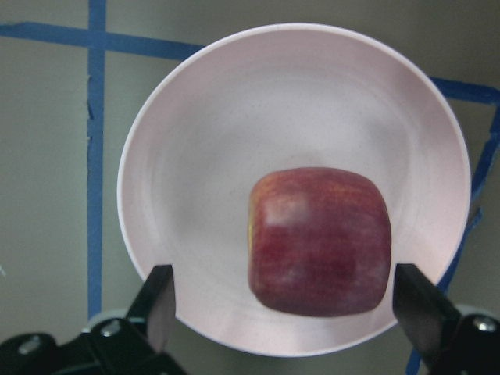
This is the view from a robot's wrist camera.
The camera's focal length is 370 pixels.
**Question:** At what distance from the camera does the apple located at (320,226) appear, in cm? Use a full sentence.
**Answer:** The camera sees the apple located at (320,226) at a depth of 15.6 centimetres.

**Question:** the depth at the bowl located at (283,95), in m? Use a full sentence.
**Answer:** The depth of the bowl located at (283,95) is 0.205 metres.

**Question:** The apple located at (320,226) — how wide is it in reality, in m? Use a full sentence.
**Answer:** Edge to edge, the apple located at (320,226) spans 0.063 metres.

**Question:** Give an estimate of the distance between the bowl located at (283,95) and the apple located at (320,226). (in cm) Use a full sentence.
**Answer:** The bowl located at (283,95) and the apple located at (320,226) sit about 8.4 centimetres from each other.

